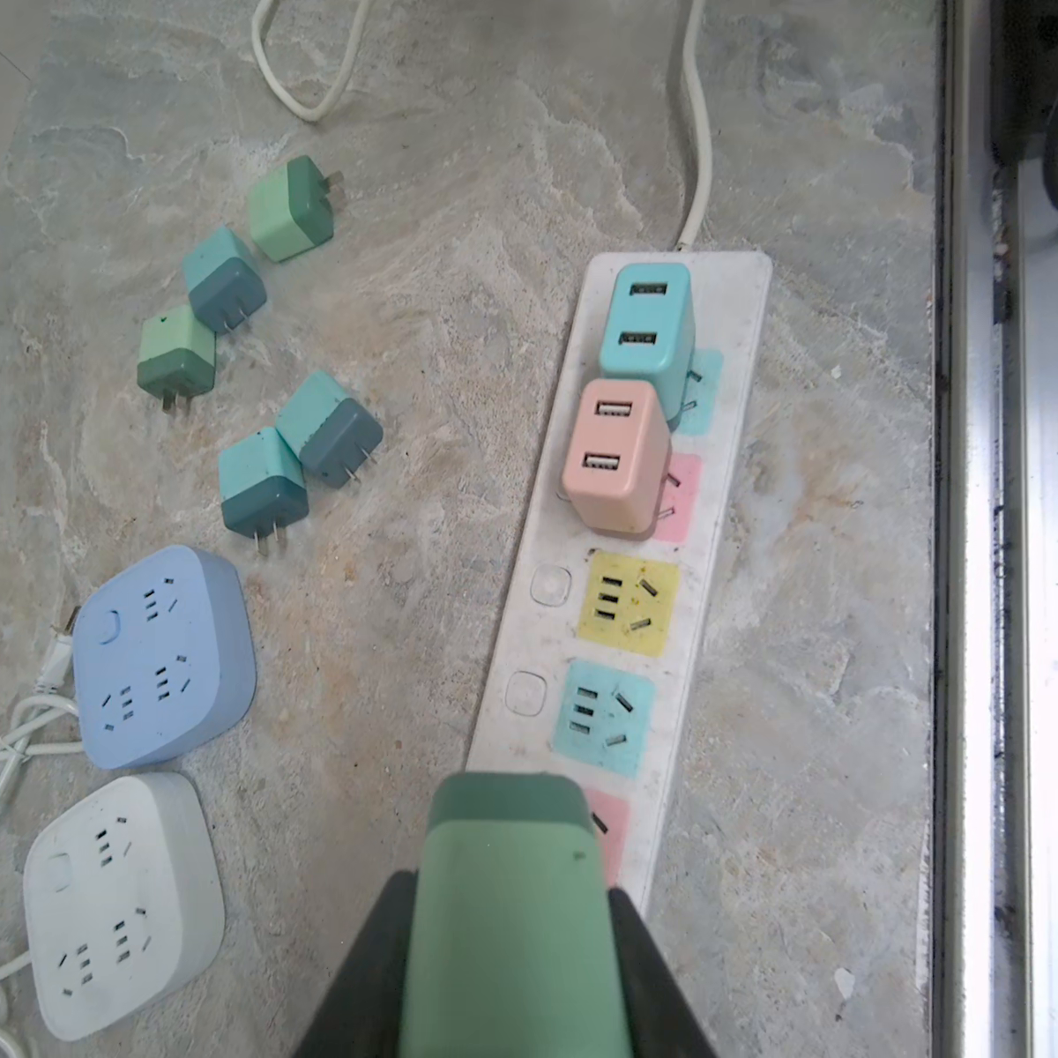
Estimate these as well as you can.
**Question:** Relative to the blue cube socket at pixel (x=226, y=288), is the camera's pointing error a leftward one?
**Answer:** No

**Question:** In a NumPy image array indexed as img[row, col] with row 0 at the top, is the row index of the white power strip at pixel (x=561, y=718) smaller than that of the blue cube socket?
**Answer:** No

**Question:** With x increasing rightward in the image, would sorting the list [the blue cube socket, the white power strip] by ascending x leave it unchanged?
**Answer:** Yes

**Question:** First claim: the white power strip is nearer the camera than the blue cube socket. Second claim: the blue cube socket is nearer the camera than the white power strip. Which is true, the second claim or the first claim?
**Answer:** The first claim

